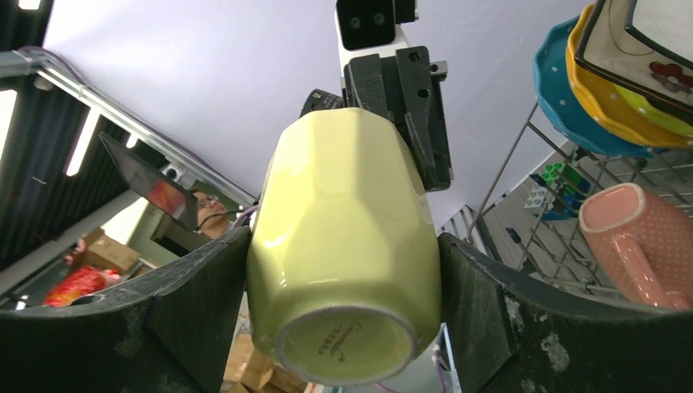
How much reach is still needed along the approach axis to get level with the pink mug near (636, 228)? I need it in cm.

6.9 cm along the approach axis.

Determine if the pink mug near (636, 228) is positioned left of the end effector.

No

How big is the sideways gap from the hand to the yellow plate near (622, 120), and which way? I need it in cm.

Best guess: 27.9 cm to the right.

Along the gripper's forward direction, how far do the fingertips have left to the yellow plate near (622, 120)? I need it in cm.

Roughly 20.3 cm.

